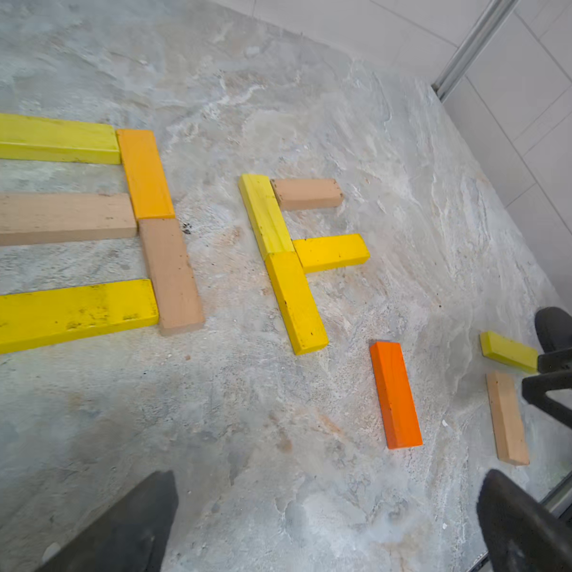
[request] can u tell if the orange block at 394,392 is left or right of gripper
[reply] Relative to the gripper, the orange block at 394,392 is on the right.
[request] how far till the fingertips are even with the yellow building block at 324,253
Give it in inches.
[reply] The approach depth from the fingertips to the yellow building block at 324,253 is about 9.6 in.
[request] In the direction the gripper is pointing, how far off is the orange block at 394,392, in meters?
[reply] Moving straight along its axis, the tool tip reaches the level of the orange block at 394,392 after 0.159 m.
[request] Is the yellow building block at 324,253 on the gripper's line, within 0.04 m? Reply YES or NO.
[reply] YES
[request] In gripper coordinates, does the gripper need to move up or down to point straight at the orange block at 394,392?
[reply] For pointing at the orange block at 394,392, the required vertical shift in the end effector's frame is down.
